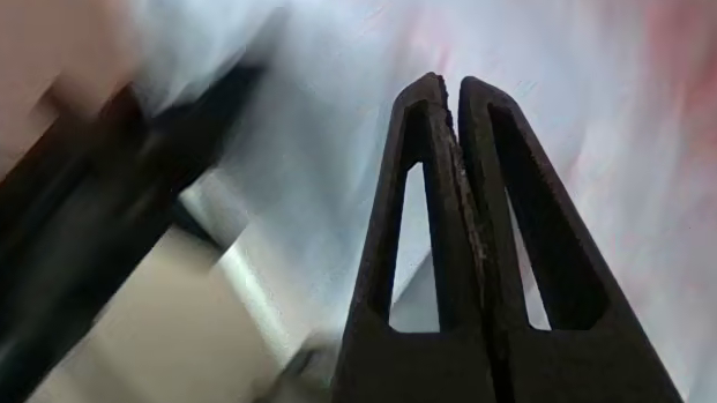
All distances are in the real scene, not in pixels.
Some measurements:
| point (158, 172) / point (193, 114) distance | 1.1 inches |
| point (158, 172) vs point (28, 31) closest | point (158, 172) |
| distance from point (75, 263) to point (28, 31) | 18.6 inches |
